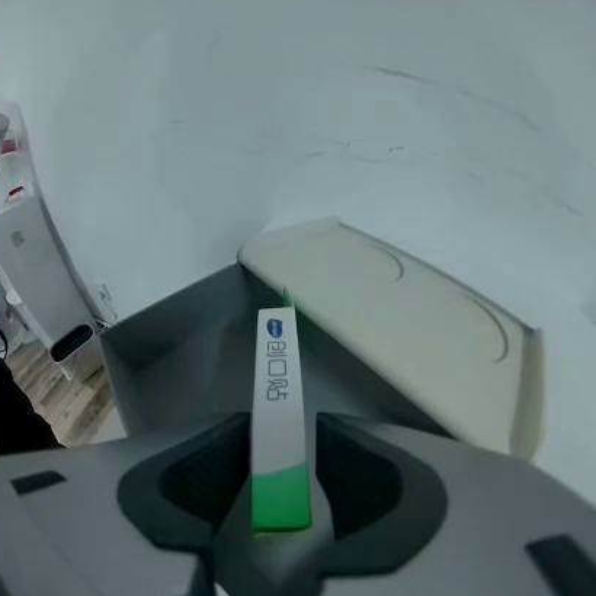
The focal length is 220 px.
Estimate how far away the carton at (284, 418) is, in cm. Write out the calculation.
Actual size ~ 2.4 cm
Endpoints: (251, 419), (304, 418)
Apparent size = sqrt((304 - 251)**2 + (419 - 418)**2) = 53 px
Distance = focal length * actual size / apparent size = 220 * 2.4 / 53 = 10.0 cm
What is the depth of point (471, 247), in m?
0.351
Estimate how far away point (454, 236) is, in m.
0.352
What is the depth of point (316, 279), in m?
0.164
